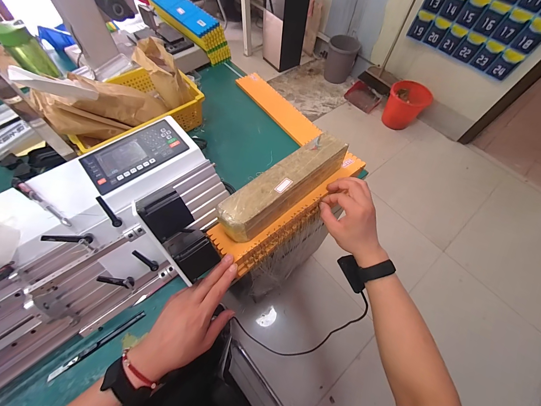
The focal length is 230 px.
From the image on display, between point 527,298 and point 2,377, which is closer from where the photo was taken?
point 2,377

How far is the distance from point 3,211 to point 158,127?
27.7 cm

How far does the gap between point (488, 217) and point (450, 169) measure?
0.39 meters

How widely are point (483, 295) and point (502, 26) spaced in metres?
1.39

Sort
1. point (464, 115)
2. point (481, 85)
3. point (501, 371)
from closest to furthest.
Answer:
point (501, 371), point (481, 85), point (464, 115)

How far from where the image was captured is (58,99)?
46.8cm

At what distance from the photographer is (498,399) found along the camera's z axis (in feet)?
3.27

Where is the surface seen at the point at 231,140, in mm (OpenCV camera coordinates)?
(-111, -178, 661)

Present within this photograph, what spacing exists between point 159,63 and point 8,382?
65.6cm

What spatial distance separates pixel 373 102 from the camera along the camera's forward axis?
181.3 centimetres

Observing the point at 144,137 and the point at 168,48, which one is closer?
the point at 144,137

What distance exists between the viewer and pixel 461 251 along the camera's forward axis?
129.3 centimetres

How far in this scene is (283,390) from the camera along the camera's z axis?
962 mm

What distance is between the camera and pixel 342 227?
0.41 m

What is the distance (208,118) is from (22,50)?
1.450 ft

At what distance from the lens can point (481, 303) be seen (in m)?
1.15

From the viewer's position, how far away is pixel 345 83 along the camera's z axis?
197.4 centimetres

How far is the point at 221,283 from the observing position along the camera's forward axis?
1.191 feet

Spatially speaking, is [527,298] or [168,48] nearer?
[168,48]

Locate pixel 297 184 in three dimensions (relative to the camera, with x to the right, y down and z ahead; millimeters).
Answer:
(47, -32, 400)

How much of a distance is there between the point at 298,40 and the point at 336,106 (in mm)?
640

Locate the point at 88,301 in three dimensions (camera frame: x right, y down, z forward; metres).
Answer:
(-0.309, 0.167, 0.392)

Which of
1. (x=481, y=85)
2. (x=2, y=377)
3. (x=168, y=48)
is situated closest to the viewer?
(x=2, y=377)
